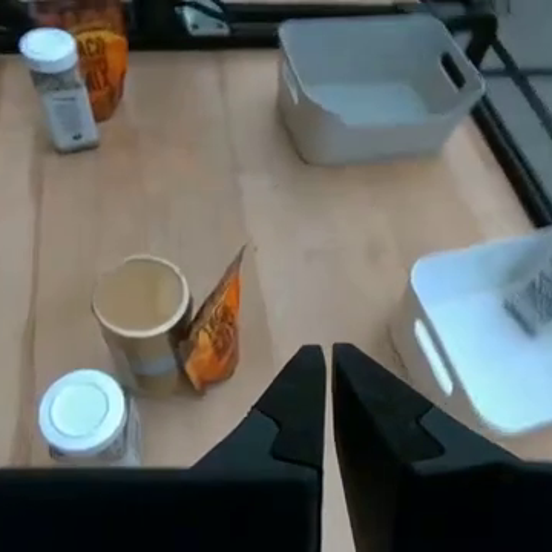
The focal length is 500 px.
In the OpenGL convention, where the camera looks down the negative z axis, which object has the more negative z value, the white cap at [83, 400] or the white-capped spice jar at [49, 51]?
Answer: the white-capped spice jar
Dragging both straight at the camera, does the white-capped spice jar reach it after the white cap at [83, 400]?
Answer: yes
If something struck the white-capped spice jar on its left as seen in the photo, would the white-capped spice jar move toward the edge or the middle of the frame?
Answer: the middle
